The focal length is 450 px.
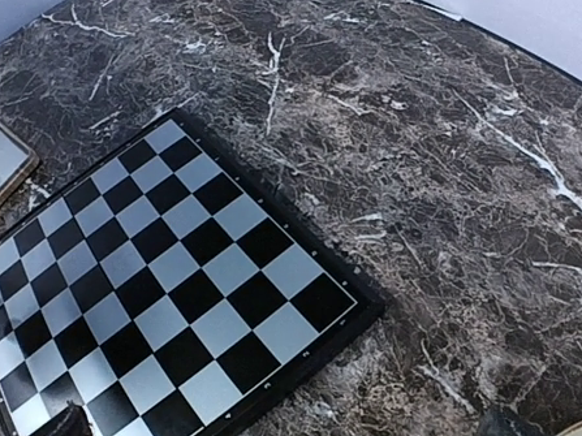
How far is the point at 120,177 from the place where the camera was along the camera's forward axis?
38.3 cm

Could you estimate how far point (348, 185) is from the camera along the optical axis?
1.195 ft

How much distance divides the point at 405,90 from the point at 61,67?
461 mm

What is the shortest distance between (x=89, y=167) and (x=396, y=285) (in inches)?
12.54

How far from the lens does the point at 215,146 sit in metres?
0.39

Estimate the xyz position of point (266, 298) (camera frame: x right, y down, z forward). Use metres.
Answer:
(-0.017, 0.055, 0.301)

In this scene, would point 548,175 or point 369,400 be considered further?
point 548,175

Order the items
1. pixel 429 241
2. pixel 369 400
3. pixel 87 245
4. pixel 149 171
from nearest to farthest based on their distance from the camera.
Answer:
pixel 369 400, pixel 429 241, pixel 87 245, pixel 149 171

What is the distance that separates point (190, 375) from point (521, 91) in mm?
395

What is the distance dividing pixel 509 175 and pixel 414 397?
0.662ft

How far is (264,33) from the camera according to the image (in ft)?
1.65

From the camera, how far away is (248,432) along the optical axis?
0.27 metres

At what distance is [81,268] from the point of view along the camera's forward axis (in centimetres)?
33.4

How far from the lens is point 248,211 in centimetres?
34.3

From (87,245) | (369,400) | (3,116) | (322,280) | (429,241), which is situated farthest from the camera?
(3,116)

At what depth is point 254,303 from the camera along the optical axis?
30.0 centimetres

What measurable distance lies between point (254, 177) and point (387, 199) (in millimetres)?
115

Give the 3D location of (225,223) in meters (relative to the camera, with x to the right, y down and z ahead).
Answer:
(-0.050, 0.004, 0.340)

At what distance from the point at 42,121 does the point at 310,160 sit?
1.126 ft

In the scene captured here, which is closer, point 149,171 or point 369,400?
point 369,400

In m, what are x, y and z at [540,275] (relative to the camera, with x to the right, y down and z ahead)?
(0.186, 0.043, 0.295)

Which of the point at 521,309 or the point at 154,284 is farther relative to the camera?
the point at 154,284

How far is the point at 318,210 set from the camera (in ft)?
1.16
